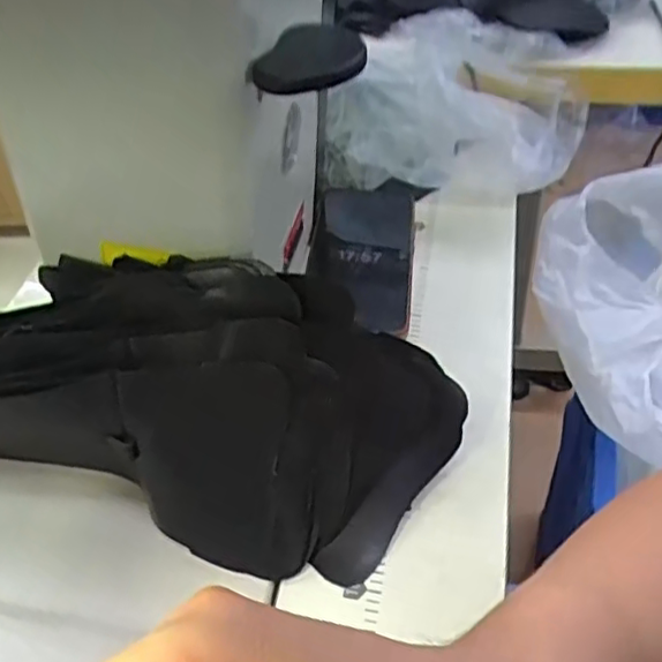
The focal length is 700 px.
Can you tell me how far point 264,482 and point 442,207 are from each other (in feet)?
1.005

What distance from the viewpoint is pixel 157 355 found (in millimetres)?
337

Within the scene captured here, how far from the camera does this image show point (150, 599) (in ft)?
1.150

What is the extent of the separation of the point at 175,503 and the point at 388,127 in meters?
0.339

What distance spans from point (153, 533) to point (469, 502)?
0.173 m

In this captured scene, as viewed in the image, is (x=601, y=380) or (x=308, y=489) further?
(x=601, y=380)

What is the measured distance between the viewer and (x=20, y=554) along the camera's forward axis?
36.3cm

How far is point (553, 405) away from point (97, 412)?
1.117 m

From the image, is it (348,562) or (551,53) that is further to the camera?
(551,53)

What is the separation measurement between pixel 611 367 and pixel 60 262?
1.328 feet

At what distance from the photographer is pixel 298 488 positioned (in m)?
0.360

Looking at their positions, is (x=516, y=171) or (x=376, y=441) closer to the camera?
(x=376, y=441)

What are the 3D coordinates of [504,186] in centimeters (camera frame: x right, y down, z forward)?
(14.0, -11.7, 56.7)

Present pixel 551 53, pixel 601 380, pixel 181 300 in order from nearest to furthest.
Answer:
pixel 181 300
pixel 601 380
pixel 551 53

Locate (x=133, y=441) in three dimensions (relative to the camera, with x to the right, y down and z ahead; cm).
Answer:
(-9.9, 5.5, 35.3)

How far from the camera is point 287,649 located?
0.154 meters

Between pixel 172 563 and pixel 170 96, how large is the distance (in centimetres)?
25.7

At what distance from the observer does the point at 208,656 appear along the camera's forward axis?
0.495ft

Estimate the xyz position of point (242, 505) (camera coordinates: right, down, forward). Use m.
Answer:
(-0.045, 0.090, 0.361)

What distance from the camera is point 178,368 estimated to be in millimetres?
339

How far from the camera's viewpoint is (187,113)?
40.4cm

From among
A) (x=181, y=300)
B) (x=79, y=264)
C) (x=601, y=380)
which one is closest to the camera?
(x=181, y=300)

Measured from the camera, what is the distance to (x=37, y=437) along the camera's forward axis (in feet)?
1.214
